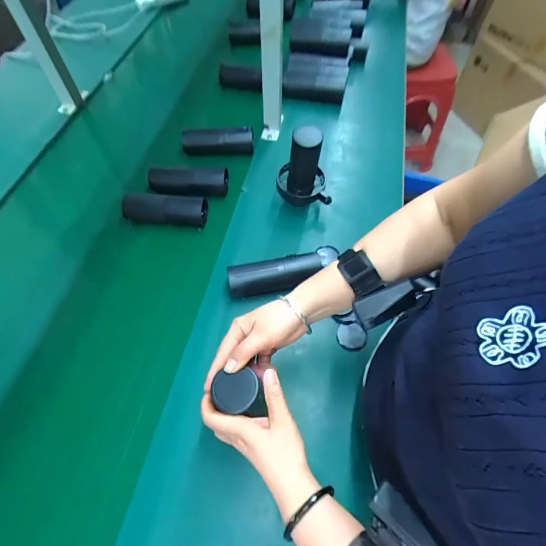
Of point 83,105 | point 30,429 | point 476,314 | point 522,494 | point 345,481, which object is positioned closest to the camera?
point 522,494

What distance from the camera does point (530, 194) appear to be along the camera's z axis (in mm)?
216

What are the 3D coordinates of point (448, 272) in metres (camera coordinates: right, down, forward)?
(0.121, 0.000, 0.234)

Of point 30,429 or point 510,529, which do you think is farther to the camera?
point 30,429

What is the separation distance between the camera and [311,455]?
1.661ft

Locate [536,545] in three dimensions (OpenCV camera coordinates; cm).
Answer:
(11.0, 11.4, 14.2)

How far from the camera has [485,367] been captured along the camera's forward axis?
18.8cm

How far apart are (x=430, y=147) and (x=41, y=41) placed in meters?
1.760

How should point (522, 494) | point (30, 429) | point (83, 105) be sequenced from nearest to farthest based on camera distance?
point (522, 494), point (30, 429), point (83, 105)

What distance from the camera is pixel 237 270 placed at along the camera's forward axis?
57.5 centimetres

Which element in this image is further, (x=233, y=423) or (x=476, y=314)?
(x=233, y=423)

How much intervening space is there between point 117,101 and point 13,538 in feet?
3.712

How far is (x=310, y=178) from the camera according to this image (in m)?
0.688

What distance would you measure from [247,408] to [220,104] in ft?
2.997

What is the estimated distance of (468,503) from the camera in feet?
0.567

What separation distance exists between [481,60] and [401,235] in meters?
2.352

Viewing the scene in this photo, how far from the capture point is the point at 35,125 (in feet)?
3.281

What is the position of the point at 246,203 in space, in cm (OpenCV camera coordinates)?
(-5.9, -15.4, 75.0)

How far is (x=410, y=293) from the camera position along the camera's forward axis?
0.370 meters

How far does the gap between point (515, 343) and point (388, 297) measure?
0.188 metres

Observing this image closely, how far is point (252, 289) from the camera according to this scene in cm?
59.0

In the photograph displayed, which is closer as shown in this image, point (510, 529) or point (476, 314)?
point (510, 529)

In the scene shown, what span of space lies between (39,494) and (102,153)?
0.938 meters
